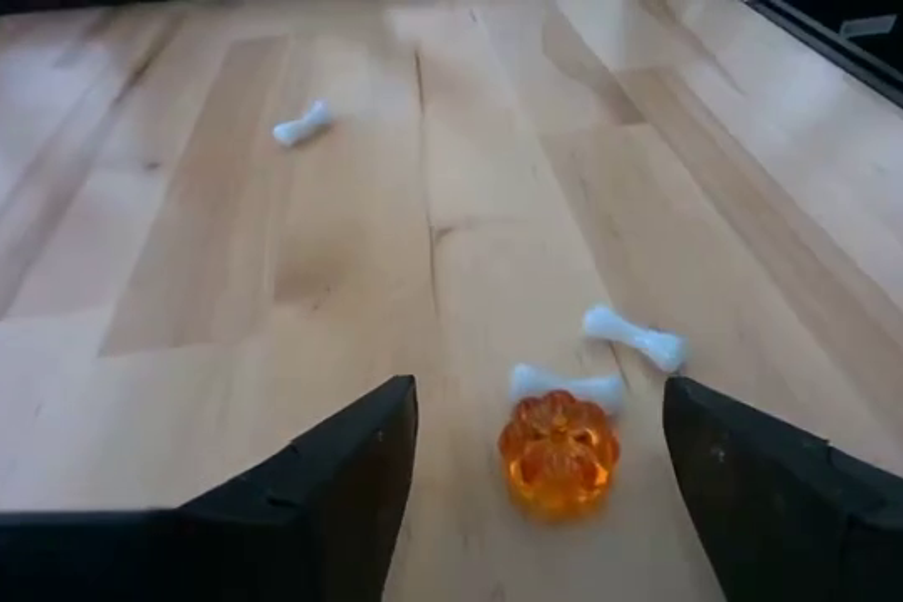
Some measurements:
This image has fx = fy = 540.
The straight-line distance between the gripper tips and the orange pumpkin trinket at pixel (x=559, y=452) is 0.01 meters.
